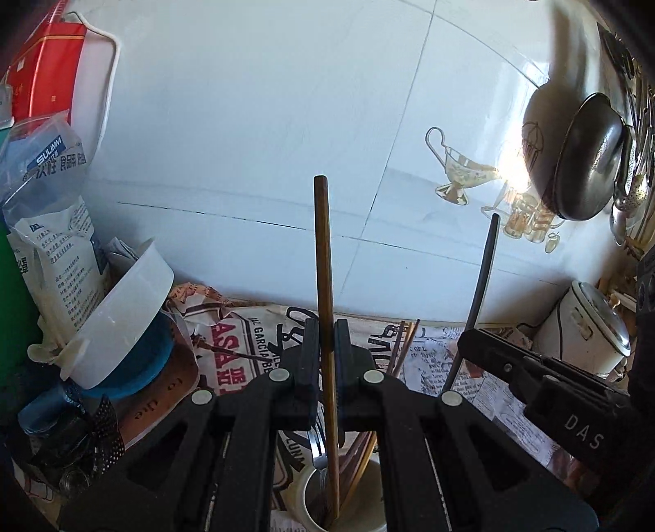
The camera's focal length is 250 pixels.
**Question:** the wall at pixel (509, 174) or the spot at pixel (489, 121) nearer to camera
**Answer:** The spot at pixel (489, 121)

**Question:** Can you tell how far the spot at pixel (258, 282) is from the camera?
**Answer:** Roughly 0.332 m

**Question:** Judge whether the spot at pixel (226, 413) lies more than 0.03 m away from the camera. (yes/no)
**Answer:** Yes

**Question:** How much is the distance from the wall at pixel (509, 174) to the spot at pixel (226, 413)?
**Answer:** Roughly 0.382 m

**Question:** Find the depth of the spot at pixel (444, 230).
**Answer:** Roughly 0.309 m

**Question:** i need the depth for the spot at pixel (470, 160)
**Answer:** Roughly 0.253 m

**Question:** From where this photo was taken, how far away is the spot at pixel (496, 172)?
**Answer:** Roughly 0.262 m

**Question:** distance from the spot at pixel (444, 230) to the spot at pixel (470, 160)?
**Answer:** Roughly 0.101 m

